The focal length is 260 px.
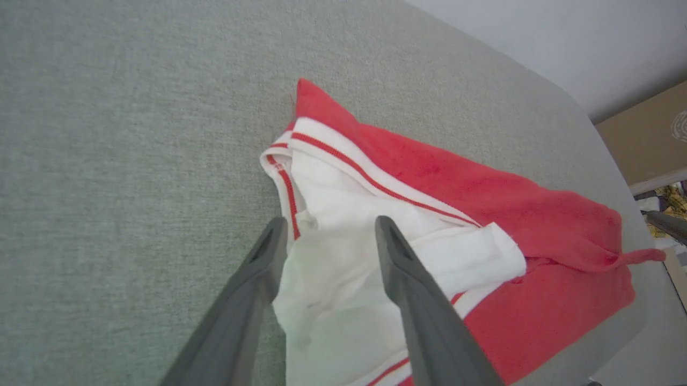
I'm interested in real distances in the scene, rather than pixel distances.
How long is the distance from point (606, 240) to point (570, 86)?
732 millimetres

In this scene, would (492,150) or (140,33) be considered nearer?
(140,33)

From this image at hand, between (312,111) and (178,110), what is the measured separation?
0.223ft

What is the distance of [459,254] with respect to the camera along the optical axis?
0.464 feet

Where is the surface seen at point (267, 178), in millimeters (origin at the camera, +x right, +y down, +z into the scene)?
(-39, -4, 141)

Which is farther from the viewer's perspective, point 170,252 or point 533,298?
point 533,298

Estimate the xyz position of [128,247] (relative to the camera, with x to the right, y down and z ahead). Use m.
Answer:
(-0.088, 0.026, 0.107)

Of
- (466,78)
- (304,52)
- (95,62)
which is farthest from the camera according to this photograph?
(466,78)

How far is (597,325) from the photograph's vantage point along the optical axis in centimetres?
25.0

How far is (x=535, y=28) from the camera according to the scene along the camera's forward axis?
0.583m

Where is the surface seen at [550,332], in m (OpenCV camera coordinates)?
(0.170, 0.119, 0.208)

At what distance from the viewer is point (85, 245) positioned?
10.2cm

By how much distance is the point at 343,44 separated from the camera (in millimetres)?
213

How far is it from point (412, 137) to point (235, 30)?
0.466ft

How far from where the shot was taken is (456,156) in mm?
203

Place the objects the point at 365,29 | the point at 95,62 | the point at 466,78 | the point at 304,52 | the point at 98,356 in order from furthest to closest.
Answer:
the point at 466,78, the point at 365,29, the point at 304,52, the point at 95,62, the point at 98,356

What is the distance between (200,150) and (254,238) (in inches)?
2.02

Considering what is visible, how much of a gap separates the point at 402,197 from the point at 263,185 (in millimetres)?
81

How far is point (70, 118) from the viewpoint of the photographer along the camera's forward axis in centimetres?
11.4

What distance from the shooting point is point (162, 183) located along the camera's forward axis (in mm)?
120

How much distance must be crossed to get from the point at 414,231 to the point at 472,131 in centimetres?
14.5

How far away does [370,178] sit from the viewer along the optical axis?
0.153 meters

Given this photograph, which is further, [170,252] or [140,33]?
[140,33]
